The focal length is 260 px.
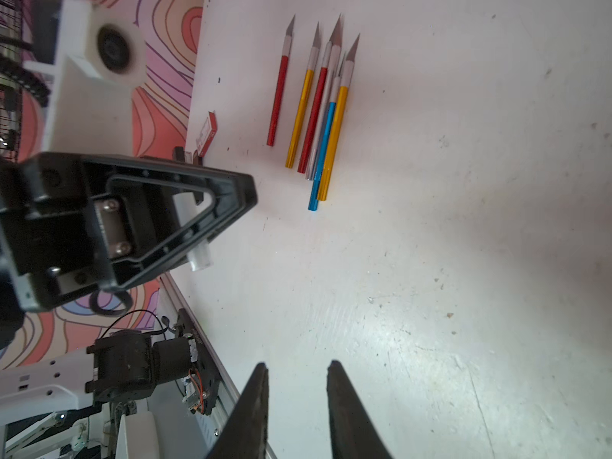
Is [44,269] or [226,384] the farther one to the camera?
[226,384]

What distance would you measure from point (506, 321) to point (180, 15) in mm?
743

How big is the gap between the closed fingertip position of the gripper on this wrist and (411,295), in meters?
0.12

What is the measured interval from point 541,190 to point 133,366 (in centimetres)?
48.5

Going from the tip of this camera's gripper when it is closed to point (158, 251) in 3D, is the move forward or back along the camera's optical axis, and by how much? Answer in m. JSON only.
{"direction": "forward", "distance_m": 0.038}

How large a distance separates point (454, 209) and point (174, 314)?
587 mm

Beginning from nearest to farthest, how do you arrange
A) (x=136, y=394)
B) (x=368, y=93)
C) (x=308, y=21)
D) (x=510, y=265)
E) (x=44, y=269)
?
1. (x=44, y=269)
2. (x=510, y=265)
3. (x=368, y=93)
4. (x=308, y=21)
5. (x=136, y=394)

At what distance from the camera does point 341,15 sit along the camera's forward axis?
0.25 meters

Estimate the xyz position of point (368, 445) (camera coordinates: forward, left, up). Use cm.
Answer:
(6.1, -1.5, -4.7)

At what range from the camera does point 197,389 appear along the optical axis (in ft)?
1.35

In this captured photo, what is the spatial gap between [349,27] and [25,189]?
0.860 ft

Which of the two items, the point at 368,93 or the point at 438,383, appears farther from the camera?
the point at 368,93

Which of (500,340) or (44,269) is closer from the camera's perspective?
(44,269)

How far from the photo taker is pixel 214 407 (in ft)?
1.29

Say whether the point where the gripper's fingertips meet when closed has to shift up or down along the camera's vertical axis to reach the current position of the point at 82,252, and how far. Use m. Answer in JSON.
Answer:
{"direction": "up", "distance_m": 0.039}

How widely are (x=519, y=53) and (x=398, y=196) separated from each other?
0.10m

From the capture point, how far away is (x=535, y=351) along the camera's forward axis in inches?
5.28

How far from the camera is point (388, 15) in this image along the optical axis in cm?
20.9

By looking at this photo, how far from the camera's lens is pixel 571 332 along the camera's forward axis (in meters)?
0.13

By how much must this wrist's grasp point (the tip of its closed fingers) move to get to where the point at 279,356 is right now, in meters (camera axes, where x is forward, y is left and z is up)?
(0.190, 0.028, -0.081)

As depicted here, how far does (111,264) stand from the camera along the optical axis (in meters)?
0.13

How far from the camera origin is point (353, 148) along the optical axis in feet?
0.74

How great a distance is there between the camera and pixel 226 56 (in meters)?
0.43

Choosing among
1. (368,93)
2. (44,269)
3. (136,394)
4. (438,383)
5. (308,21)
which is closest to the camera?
(44,269)

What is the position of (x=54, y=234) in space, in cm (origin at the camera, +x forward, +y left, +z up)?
(12.2, 12.3, -0.2)

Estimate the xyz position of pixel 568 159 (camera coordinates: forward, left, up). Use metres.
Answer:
(0.130, -0.129, 0.032)

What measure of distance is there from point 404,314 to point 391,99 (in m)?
0.15
